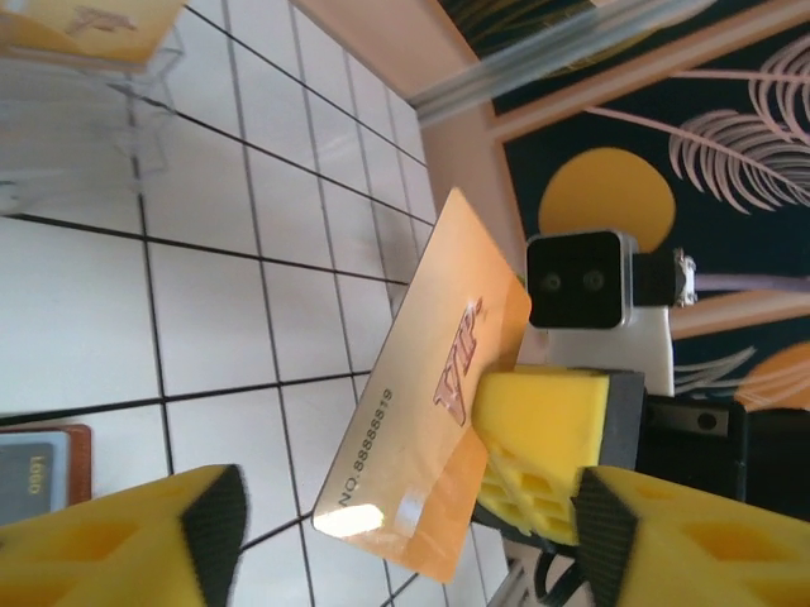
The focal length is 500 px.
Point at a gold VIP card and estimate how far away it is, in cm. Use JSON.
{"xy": [403, 481], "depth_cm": 11.1}
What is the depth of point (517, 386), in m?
0.135
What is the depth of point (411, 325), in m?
0.113
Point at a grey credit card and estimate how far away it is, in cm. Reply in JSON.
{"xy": [34, 462], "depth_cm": 21.3}
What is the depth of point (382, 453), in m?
0.106
